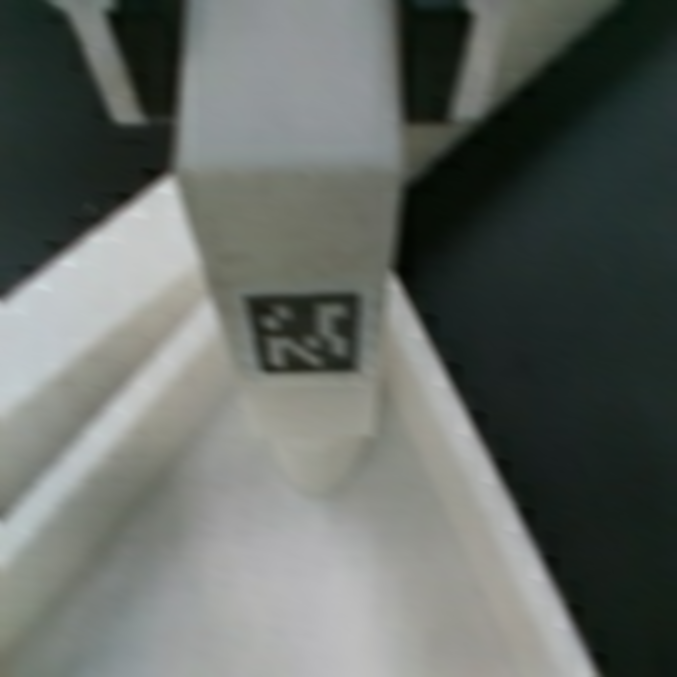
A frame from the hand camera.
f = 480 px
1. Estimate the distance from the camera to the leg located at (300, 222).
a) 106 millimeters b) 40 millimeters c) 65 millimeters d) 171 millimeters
c) 65 millimeters
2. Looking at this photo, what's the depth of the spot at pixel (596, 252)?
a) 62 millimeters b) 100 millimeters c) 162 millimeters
c) 162 millimeters
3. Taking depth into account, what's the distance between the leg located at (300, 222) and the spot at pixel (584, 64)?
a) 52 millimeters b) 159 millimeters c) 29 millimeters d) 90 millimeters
b) 159 millimeters
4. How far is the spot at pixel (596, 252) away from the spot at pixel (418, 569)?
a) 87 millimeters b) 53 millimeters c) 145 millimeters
a) 87 millimeters
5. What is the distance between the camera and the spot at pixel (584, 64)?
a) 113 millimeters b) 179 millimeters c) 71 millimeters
b) 179 millimeters
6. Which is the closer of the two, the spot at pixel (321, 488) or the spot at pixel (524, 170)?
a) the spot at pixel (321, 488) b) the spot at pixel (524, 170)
a) the spot at pixel (321, 488)
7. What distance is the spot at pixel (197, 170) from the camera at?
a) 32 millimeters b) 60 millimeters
b) 60 millimeters
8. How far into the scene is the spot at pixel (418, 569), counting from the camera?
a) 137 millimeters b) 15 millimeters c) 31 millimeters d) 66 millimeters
a) 137 millimeters
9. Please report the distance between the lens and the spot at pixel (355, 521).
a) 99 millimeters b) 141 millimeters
b) 141 millimeters
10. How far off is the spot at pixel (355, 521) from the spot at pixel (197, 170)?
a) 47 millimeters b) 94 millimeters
b) 94 millimeters
